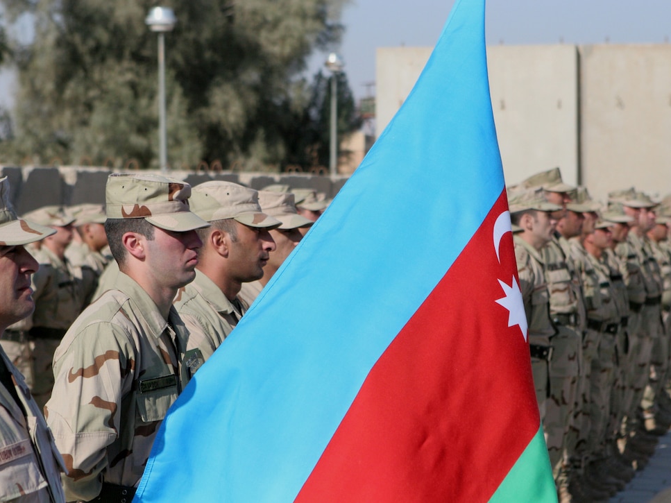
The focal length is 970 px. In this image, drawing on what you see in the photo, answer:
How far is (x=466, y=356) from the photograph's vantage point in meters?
2.51

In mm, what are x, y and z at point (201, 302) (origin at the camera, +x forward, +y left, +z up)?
(3724, 515, -195)

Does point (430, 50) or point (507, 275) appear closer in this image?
point (507, 275)

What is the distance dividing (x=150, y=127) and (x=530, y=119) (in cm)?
1160

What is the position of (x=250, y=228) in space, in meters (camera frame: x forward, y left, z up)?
(3.90, 0.34, 0.09)

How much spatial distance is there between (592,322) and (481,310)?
5637mm

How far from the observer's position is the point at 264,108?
105 ft

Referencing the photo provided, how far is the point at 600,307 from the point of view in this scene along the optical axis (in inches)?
313

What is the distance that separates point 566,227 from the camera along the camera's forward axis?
7744 mm

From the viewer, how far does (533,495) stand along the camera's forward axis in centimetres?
241

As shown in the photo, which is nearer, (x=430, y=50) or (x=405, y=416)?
(x=405, y=416)

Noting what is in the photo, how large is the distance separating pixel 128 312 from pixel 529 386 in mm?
1209

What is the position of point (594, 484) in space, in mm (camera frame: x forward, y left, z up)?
(7192, -1935, -1743)

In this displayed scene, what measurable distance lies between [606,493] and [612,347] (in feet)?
5.14

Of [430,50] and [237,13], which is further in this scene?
[237,13]

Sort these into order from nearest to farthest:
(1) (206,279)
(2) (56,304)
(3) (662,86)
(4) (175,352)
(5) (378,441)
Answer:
(5) (378,441) → (4) (175,352) → (1) (206,279) → (2) (56,304) → (3) (662,86)

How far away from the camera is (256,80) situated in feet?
102

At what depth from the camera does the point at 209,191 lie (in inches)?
160

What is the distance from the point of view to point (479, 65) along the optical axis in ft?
9.01

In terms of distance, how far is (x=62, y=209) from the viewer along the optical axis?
772 centimetres

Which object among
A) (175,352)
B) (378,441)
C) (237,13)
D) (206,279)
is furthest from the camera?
(237,13)

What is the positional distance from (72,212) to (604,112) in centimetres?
1932

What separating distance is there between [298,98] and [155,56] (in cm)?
504
